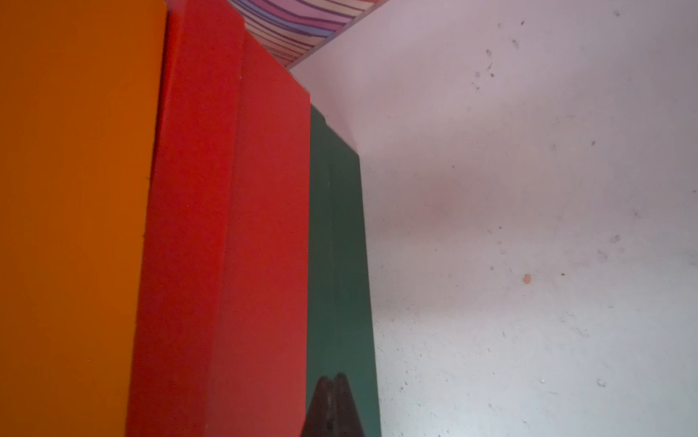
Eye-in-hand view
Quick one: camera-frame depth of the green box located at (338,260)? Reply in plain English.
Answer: It's 27.7 centimeters away.
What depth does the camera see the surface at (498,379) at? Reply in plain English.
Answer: Estimated at 23.5 centimeters.
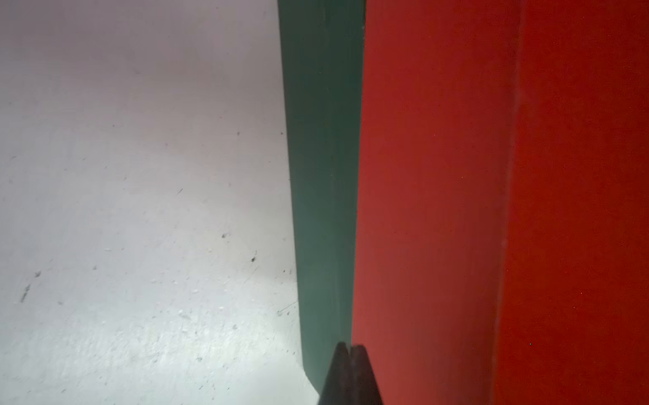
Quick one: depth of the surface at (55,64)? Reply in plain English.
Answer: It's 17.6 centimeters away.
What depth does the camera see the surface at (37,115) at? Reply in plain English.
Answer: Estimated at 17.4 centimeters.
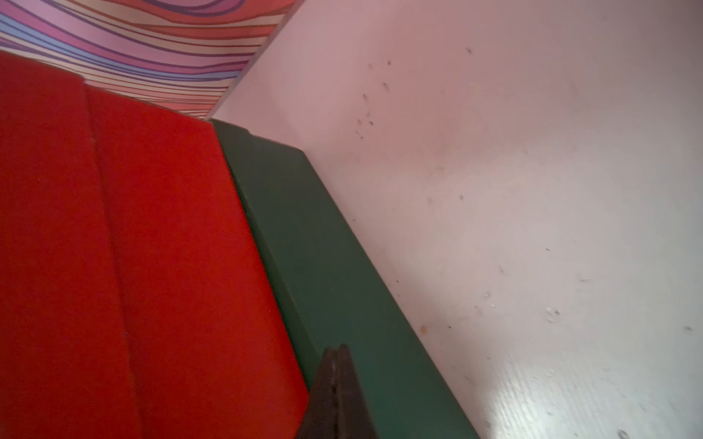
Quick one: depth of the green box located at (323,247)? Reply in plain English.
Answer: It's 21.7 centimeters away.
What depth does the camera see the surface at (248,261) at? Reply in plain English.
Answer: Estimated at 16.6 centimeters.
